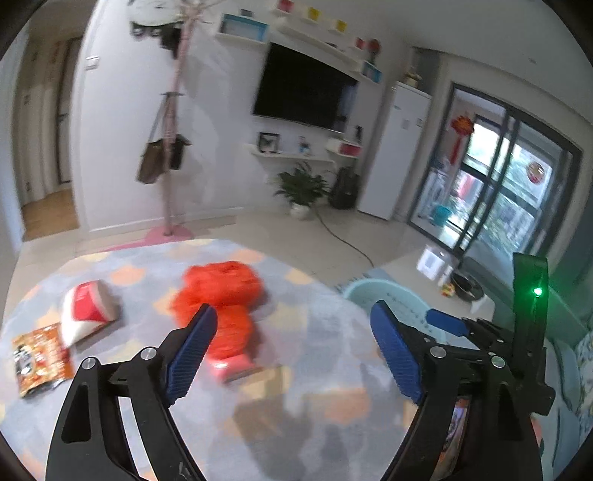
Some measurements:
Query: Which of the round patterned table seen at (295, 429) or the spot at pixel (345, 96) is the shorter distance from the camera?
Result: Between the round patterned table seen at (295, 429) and the spot at pixel (345, 96), the one closer to the camera is the round patterned table seen at (295, 429).
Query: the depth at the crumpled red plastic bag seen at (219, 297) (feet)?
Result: As far as I can tell, the crumpled red plastic bag seen at (219, 297) is 0.8 ft from the camera.
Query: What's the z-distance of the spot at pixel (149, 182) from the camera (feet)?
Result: Measured from the camera, the spot at pixel (149, 182) is 3.7 ft away.
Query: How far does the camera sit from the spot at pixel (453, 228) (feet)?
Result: The depth at the spot at pixel (453, 228) is 11.1 ft.
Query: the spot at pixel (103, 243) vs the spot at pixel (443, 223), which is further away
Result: In terms of distance to the camera, between the spot at pixel (103, 243) and the spot at pixel (443, 223) the larger belongs to the spot at pixel (443, 223).
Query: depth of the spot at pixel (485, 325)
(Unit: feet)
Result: Relative to the camera, the spot at pixel (485, 325) sits at a depth of 0.5 ft.
